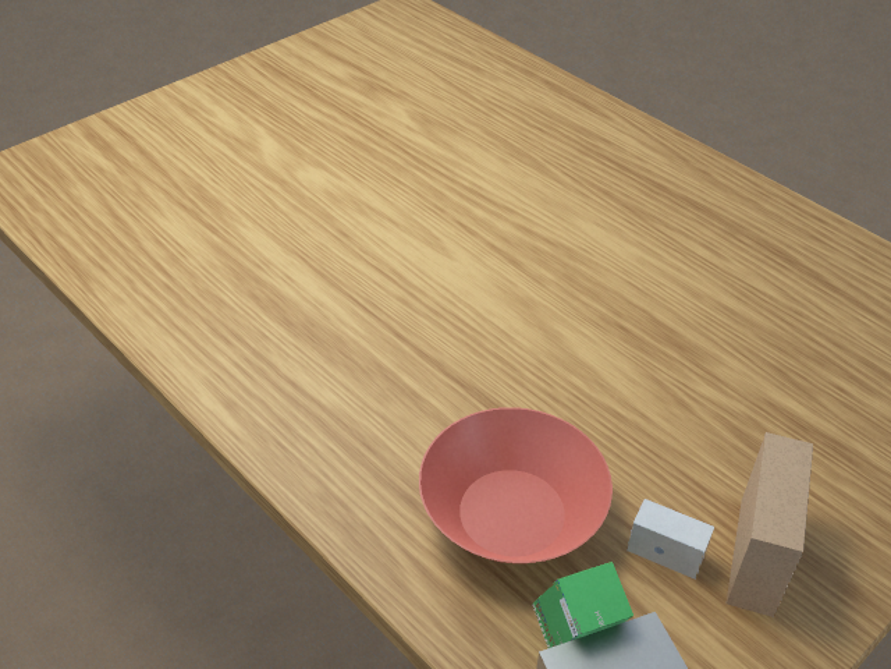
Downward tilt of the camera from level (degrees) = 44°
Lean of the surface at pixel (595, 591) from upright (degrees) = 69°
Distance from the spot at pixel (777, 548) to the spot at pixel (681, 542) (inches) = 3 inches
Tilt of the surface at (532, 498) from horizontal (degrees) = 0°
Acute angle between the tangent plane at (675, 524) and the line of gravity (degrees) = 90°
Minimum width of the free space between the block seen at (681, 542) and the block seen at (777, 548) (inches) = 1 inch
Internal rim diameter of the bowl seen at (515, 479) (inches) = 7 inches
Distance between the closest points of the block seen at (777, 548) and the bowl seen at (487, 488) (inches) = 4 inches
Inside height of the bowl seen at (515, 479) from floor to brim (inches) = 2 inches
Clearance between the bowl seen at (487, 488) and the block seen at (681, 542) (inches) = 1 inch
